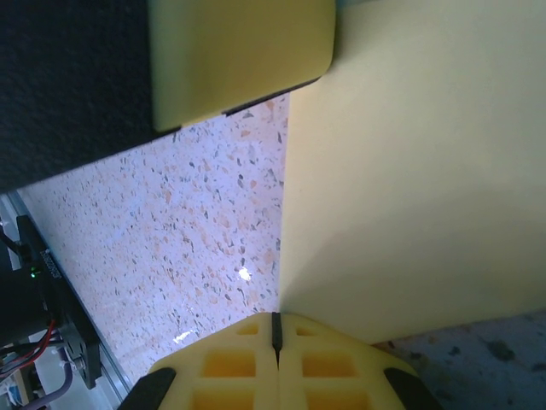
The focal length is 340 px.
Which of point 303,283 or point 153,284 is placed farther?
point 153,284

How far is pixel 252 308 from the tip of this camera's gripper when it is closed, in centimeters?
1.4

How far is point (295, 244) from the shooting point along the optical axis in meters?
0.083

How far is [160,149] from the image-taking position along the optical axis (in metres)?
0.122

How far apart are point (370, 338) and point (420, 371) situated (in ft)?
0.037

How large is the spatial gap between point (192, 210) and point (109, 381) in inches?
9.21

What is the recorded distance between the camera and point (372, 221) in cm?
6.7

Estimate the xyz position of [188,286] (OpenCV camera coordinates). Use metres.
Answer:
(-0.033, 0.031, 0.131)

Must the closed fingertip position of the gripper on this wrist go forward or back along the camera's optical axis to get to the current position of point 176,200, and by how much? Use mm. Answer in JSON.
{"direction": "forward", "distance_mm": 30}

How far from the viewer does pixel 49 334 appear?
0.949 ft

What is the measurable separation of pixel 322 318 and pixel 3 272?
336 mm

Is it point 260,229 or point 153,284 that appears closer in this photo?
point 260,229

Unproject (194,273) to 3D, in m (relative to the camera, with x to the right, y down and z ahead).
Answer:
(-0.030, 0.024, 0.125)

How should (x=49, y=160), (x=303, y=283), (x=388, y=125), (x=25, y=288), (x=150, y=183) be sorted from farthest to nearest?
(x=25, y=288) → (x=150, y=183) → (x=303, y=283) → (x=388, y=125) → (x=49, y=160)

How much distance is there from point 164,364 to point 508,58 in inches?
3.03

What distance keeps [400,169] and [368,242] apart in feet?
0.054

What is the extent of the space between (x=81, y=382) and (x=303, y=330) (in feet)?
1.143

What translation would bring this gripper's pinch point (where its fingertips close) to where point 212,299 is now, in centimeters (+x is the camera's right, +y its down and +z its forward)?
(-2.4, -0.2, 2.7)

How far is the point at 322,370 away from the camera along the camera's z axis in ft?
0.228

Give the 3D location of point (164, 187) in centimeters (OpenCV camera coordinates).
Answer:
(-4.2, -0.8, 12.7)

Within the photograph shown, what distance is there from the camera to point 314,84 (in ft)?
0.229

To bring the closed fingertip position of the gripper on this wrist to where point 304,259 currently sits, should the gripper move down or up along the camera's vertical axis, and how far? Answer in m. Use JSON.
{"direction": "up", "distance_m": 0.022}

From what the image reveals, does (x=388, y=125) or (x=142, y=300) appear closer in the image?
(x=388, y=125)

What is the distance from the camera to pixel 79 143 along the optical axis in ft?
0.118

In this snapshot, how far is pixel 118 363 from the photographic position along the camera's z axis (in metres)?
0.237

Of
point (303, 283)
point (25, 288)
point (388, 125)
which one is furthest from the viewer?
point (25, 288)

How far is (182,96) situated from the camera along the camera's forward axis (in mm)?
38
